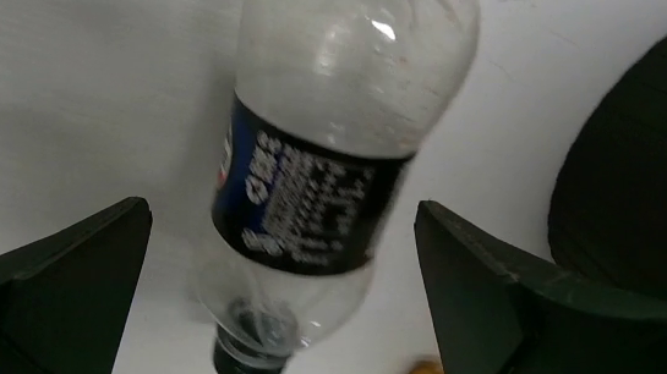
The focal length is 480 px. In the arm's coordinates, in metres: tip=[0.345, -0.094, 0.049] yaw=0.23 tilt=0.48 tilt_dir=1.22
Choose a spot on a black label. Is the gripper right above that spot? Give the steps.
Black label: at (312, 188)
Spot straight below the gripper: (279, 210)
Error right in the picture ≈ 0.002 m
Error up in the picture ≈ 0.023 m
Picture right, in the arm's axes = (cos(yaw), sin(yaw)) = (cos(0.23), sin(0.23)) = (0.974, 0.228)
Picture up, in the arm's axes = (-sin(yaw), cos(yaw)) = (-0.228, 0.974)
Move = error right × picture right + error up × picture up = 0.002 × (0.974, 0.228) + 0.023 × (-0.228, 0.974) = (-0.003, 0.023) m
Goal = tip + move = (0.345, -0.094) + (-0.003, 0.023) = (0.342, -0.071) m
Distance to move = √((-0.003)² + 0.023²) = 0.023 m
Lined up (within 0.02 m)? 0.023 ≥ 0.02, so no
